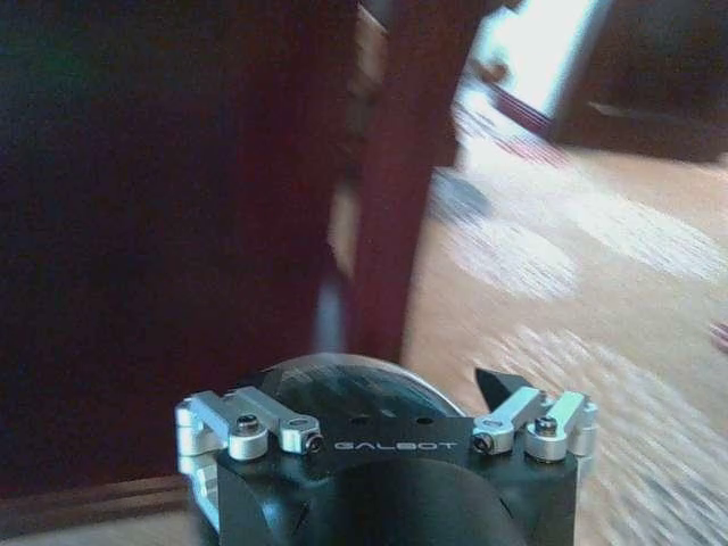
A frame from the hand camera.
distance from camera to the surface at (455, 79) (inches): 14
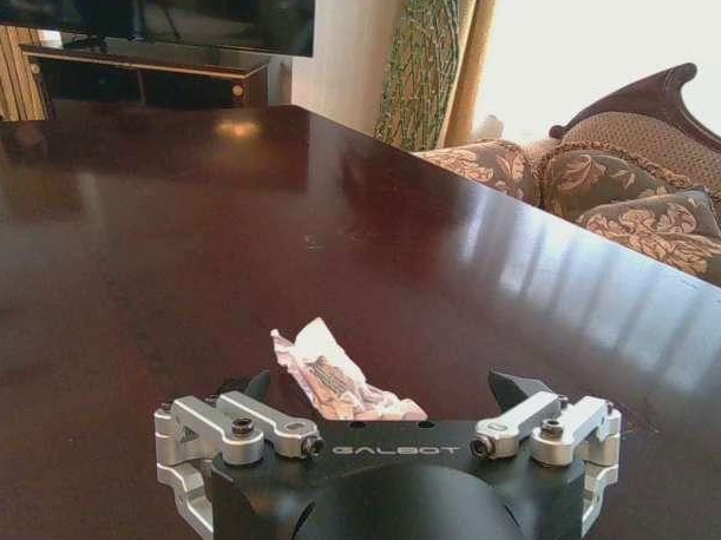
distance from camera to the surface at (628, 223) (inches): 46
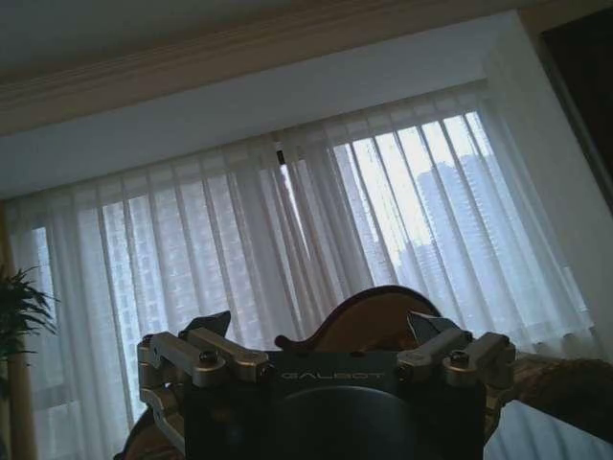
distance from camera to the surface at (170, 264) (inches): 100
